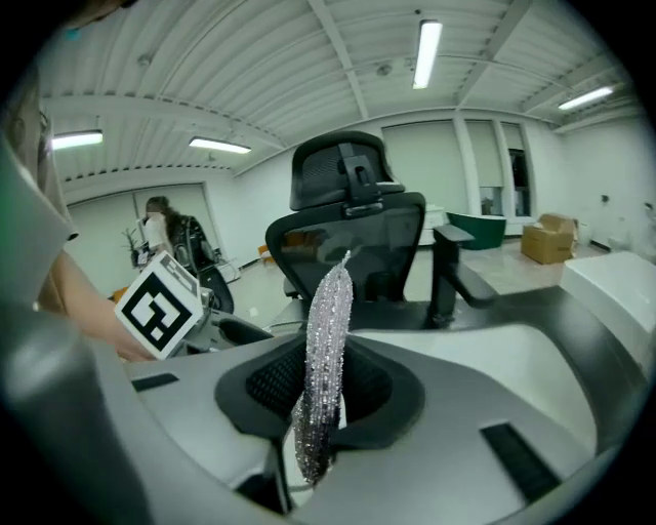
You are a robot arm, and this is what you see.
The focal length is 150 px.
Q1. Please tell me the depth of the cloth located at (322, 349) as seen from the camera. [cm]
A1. approximately 8.7 centimeters

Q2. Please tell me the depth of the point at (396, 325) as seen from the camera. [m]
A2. approximately 0.291 meters

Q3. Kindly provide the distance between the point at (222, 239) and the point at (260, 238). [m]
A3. approximately 1.057 meters

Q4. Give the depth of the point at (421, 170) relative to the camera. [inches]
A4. approximately 102.0 inches

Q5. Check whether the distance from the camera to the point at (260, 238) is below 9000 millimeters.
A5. yes

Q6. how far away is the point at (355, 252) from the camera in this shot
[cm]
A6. approximately 47.9 centimeters

